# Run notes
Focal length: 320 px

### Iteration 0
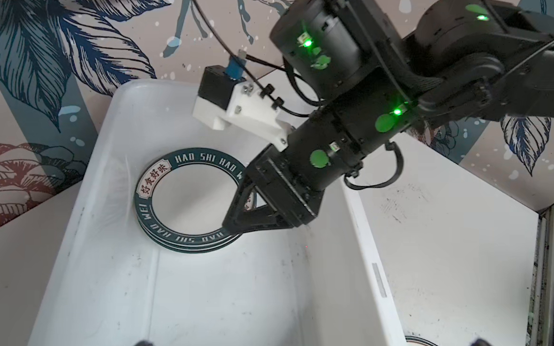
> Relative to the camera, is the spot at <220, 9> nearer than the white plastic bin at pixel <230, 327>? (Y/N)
N
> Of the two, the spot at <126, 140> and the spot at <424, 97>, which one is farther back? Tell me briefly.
The spot at <126, 140>, I'd say.
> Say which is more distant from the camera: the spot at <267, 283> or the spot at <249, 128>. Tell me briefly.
The spot at <267, 283>, I'd say.
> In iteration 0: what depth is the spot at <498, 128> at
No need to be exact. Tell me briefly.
Around 68cm.

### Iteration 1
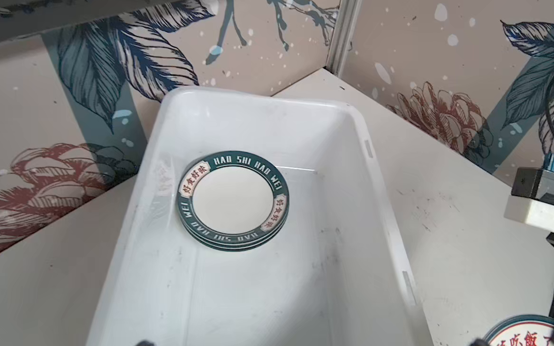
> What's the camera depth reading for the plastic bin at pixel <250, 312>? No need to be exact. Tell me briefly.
Looks like 46cm.
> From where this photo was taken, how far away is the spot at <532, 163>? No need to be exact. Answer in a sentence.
Its depth is about 68cm.
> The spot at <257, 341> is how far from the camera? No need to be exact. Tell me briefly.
Close to 43cm.
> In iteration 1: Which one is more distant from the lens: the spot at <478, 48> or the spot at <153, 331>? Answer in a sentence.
The spot at <478, 48> is deeper.
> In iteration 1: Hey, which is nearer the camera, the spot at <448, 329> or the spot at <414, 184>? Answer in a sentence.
Pretty sure it's the spot at <448, 329>.
